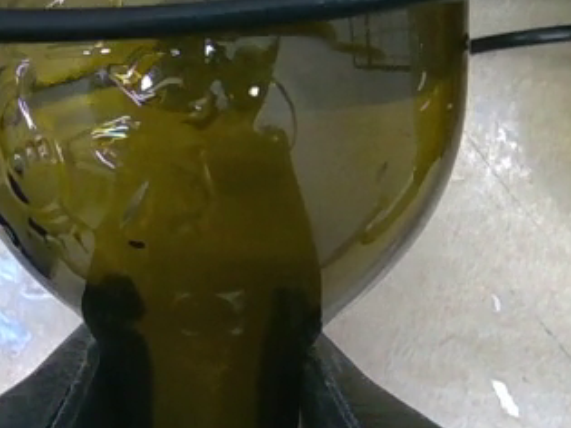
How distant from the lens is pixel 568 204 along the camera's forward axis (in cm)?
18.6

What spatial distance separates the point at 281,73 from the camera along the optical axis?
93mm

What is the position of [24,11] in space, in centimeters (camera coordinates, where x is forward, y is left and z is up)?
(9.6, 3.3, 2.5)

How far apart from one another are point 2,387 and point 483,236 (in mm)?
125

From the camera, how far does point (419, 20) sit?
3.97 inches

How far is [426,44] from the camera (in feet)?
0.34

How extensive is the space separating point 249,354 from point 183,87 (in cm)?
3.7

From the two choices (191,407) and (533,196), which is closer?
(191,407)

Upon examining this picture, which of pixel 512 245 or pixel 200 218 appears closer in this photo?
pixel 200 218

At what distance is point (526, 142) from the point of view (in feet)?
0.60

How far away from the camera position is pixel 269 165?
9.6 cm

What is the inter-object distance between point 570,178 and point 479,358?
1.82 inches

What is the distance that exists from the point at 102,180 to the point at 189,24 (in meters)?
0.02

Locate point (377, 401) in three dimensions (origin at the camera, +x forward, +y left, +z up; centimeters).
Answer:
(9.7, -1.1, -2.3)

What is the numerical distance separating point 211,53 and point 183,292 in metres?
0.03

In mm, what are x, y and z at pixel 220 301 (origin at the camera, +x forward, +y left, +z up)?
(101, 9, -11)

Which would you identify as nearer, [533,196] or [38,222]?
[38,222]

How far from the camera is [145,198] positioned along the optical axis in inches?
3.78

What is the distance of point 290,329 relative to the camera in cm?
10.7

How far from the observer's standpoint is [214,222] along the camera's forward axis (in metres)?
0.10

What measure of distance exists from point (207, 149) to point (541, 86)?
0.11m
